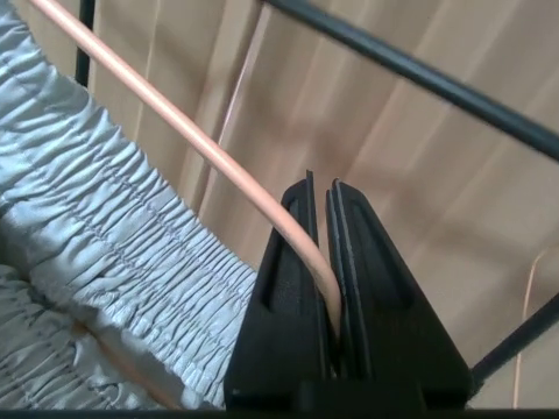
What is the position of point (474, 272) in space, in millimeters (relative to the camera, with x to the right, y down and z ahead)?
(391, 127, 741)

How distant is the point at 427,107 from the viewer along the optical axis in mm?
629

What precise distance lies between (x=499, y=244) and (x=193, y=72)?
0.680 meters

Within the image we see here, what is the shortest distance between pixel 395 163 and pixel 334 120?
13.8cm

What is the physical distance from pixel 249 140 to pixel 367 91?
0.866 ft

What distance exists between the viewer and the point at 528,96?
1.853 feet

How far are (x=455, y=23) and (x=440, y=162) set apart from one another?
0.737 ft

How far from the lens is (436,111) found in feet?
2.057

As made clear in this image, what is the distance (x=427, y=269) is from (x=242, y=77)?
53.8 centimetres

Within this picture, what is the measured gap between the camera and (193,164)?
0.916 metres

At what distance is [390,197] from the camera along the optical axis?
733 mm

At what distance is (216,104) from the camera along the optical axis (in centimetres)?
79.7

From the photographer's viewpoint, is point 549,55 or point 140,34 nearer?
point 549,55

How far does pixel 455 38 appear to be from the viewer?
566mm

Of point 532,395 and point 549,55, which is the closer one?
point 549,55

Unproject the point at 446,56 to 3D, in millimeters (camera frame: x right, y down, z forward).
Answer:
(263, -240, 582)

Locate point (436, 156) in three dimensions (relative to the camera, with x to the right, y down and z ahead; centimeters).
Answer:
(27.9, -9.4, 66.2)

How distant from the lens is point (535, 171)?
0.610 metres

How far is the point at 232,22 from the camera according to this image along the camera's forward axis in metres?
0.691

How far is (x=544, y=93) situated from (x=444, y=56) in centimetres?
15.9

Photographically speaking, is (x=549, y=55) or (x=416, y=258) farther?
(x=416, y=258)
